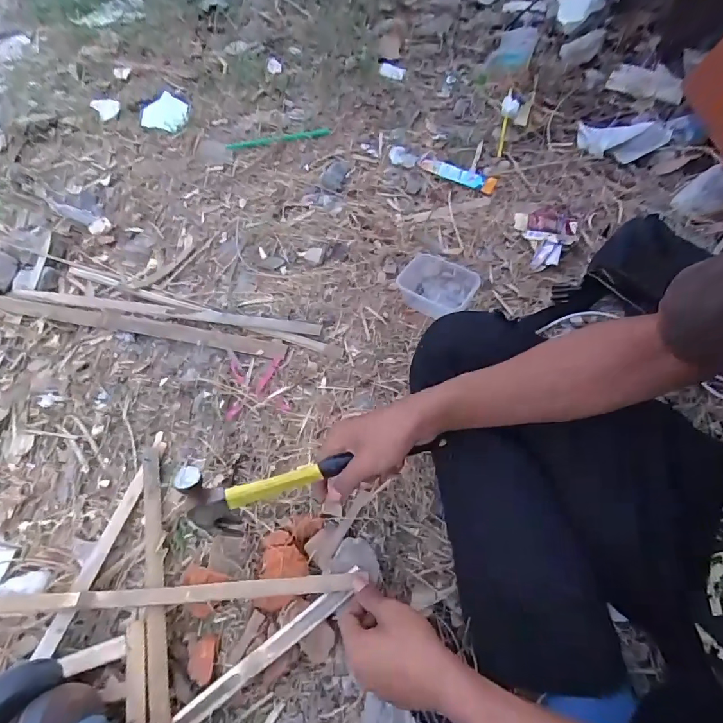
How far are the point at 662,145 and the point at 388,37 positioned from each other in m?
0.648

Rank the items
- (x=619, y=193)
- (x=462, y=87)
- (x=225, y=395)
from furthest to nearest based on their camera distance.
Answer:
1. (x=462, y=87)
2. (x=619, y=193)
3. (x=225, y=395)

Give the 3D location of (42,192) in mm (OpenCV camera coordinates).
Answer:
(-624, -331, 864)

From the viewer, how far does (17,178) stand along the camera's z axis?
0.877 m

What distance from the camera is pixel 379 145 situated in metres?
0.861

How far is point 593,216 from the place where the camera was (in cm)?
73.3

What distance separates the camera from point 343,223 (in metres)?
0.749

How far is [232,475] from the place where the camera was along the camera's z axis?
0.551 meters

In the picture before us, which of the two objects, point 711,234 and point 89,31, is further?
point 89,31

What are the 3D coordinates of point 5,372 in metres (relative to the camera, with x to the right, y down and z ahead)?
(-0.527, 0.017, 0.655)

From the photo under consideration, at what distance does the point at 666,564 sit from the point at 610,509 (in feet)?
0.233

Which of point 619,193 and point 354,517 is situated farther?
point 619,193

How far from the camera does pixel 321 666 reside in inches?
17.98

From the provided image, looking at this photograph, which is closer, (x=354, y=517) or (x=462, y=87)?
(x=354, y=517)

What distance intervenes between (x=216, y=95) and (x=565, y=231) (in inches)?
31.41

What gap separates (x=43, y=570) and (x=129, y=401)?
0.725ft

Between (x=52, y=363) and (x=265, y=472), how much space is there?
1.261ft

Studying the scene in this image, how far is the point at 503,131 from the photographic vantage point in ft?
2.733

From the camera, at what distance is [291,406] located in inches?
23.19

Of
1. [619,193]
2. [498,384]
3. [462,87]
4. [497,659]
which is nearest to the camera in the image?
[498,384]

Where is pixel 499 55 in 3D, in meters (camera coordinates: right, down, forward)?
(0.272, -0.605, 0.874)

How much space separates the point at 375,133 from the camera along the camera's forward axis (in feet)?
2.855

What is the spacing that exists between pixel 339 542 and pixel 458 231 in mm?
514
